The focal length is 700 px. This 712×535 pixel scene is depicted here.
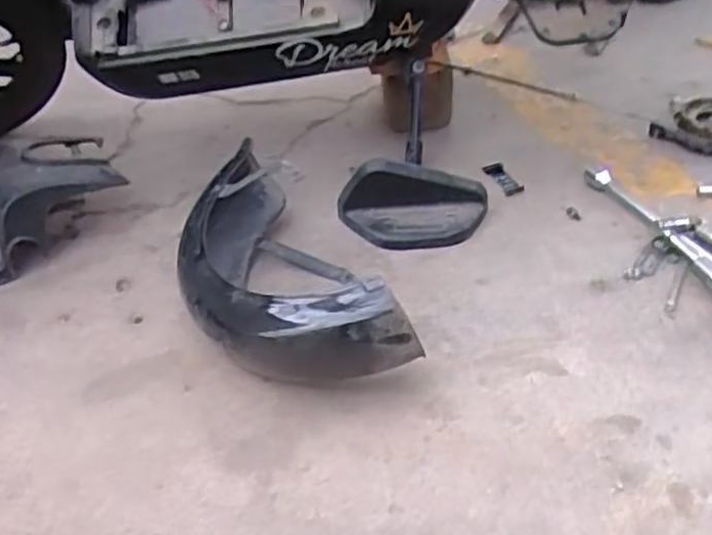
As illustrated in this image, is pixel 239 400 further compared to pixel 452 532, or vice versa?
pixel 239 400

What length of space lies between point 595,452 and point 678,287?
10.24 inches

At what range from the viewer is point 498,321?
807 millimetres

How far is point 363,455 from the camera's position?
0.673m

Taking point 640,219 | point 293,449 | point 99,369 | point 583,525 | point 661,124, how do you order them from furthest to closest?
point 661,124
point 640,219
point 99,369
point 293,449
point 583,525

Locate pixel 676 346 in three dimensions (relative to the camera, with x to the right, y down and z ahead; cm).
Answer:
(35.2, 8.6, 74.7)

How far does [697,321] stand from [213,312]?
0.534 meters

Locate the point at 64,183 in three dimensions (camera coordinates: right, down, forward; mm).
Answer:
(-372, -106, 919)

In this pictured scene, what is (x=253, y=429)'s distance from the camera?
2.349 ft

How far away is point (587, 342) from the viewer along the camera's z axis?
30.32 inches

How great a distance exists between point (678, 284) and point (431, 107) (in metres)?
0.508

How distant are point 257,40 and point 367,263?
0.321m

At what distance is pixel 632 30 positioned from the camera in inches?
54.94

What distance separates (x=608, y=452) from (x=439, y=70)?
65.4 centimetres

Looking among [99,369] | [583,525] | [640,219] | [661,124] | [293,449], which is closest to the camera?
[583,525]

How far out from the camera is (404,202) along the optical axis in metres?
0.954

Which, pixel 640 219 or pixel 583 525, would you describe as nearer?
pixel 583 525

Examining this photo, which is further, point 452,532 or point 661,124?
point 661,124

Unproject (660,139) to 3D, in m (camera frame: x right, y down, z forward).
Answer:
(0.480, -0.201, 1.090)

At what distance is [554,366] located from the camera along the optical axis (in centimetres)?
74.2

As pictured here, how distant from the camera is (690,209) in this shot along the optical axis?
0.938 metres

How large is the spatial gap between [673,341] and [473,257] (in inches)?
10.57

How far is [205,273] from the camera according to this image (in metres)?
0.768
